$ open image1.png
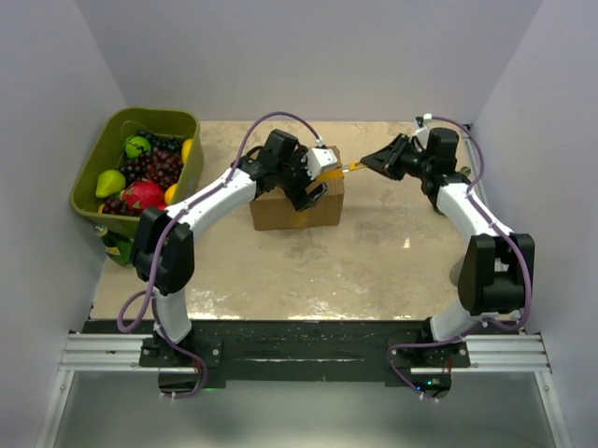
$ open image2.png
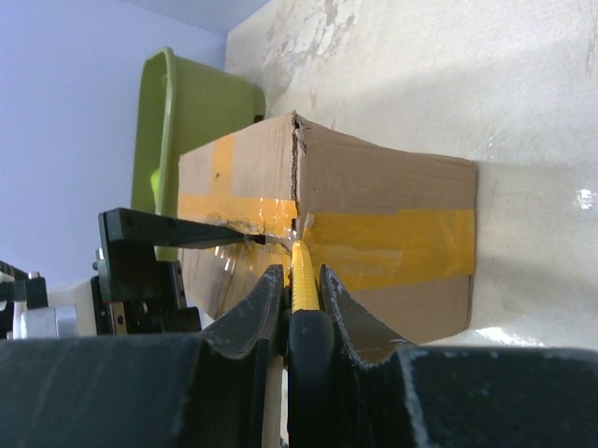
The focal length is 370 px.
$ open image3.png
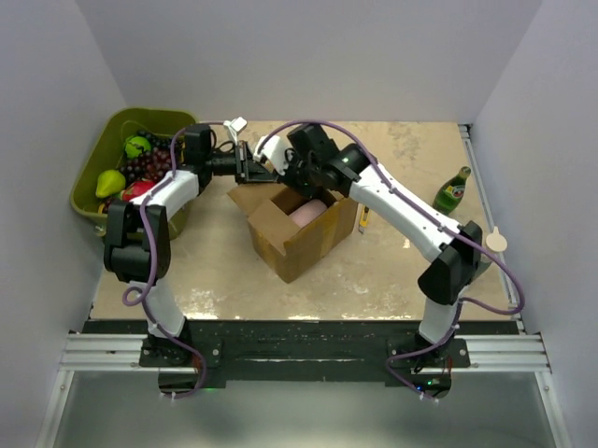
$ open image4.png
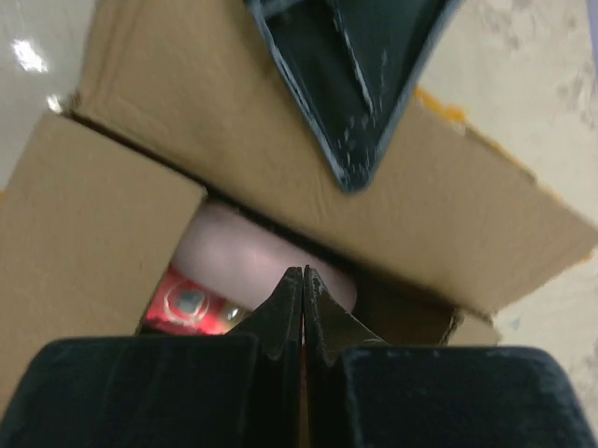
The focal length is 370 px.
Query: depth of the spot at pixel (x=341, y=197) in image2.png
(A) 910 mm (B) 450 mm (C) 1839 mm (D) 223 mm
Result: (D) 223 mm
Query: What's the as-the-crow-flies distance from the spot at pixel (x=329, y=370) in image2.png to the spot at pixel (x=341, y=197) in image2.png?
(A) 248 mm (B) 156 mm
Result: (B) 156 mm
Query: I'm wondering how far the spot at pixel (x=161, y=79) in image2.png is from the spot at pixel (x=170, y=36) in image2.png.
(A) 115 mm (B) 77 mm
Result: (A) 115 mm
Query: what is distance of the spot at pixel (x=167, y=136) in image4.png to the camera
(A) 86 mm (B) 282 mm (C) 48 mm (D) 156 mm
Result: (D) 156 mm
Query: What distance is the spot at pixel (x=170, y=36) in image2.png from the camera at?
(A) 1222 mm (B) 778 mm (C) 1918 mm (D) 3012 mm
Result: (B) 778 mm
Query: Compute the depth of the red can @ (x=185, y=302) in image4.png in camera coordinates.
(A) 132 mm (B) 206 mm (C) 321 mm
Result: (C) 321 mm
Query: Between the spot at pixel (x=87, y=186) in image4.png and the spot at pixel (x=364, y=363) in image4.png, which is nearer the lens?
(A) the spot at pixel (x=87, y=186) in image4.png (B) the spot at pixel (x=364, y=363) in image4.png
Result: (B) the spot at pixel (x=364, y=363) in image4.png
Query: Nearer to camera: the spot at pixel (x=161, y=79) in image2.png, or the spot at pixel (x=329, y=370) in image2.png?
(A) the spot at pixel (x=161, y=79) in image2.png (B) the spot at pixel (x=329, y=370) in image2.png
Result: (B) the spot at pixel (x=329, y=370) in image2.png
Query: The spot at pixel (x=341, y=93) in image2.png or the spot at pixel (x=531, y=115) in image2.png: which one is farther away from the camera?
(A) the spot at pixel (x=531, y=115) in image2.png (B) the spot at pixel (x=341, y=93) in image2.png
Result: (B) the spot at pixel (x=341, y=93) in image2.png
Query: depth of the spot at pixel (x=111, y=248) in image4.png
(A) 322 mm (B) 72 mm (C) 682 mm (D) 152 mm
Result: (D) 152 mm
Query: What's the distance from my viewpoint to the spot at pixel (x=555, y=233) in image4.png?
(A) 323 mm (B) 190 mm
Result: (B) 190 mm
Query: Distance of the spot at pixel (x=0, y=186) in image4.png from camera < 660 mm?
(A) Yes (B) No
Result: (A) Yes
